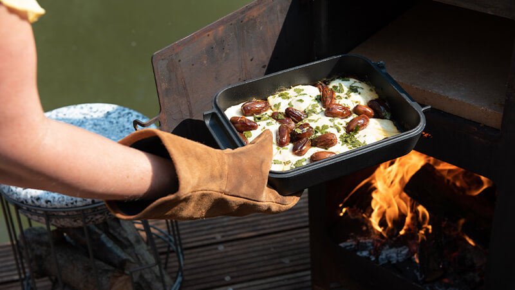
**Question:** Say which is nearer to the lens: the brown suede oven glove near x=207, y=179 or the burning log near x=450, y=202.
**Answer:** The brown suede oven glove

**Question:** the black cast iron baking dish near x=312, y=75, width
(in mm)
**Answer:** 195 millimetres

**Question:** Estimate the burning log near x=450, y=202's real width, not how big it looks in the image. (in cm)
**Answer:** 7.6 centimetres

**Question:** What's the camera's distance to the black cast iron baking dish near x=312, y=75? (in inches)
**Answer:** 54.1 inches

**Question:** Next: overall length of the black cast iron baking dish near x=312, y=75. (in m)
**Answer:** 0.353 metres

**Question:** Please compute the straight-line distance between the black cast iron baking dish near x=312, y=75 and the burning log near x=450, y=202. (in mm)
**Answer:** 444 millimetres

